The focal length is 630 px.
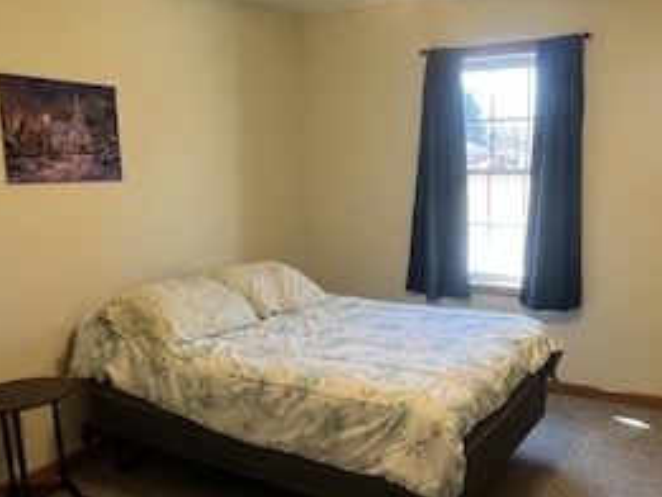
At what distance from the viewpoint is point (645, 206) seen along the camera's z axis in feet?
11.6

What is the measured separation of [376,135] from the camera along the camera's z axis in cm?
447

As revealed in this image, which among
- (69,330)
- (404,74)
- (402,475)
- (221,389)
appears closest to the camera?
(402,475)

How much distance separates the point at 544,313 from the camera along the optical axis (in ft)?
13.0

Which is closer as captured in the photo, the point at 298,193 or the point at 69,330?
the point at 69,330

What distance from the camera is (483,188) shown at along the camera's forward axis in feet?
13.8

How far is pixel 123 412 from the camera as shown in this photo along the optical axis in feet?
9.88

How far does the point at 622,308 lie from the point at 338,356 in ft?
6.44

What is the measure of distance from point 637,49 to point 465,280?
5.63 ft

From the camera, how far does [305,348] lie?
2.90 m

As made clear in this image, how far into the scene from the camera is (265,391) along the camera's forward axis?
253cm

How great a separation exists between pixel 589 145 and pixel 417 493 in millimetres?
2497

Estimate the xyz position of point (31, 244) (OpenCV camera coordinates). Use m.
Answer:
(-1.38, 0.00, 3.09)

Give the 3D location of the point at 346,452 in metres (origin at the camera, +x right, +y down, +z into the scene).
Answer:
(0.07, 0.77, 2.29)

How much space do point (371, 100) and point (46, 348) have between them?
259 cm

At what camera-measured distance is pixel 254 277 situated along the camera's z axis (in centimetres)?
369

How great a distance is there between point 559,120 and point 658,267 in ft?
3.43

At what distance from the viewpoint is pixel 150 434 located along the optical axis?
9.61 ft

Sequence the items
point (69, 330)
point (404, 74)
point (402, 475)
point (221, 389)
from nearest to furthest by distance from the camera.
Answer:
point (402, 475) → point (221, 389) → point (69, 330) → point (404, 74)

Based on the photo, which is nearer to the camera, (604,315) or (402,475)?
(402,475)

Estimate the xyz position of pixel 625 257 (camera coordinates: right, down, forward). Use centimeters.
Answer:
(178, 7, 363)

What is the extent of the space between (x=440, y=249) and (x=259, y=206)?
1.26 metres

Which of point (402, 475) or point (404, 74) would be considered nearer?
point (402, 475)
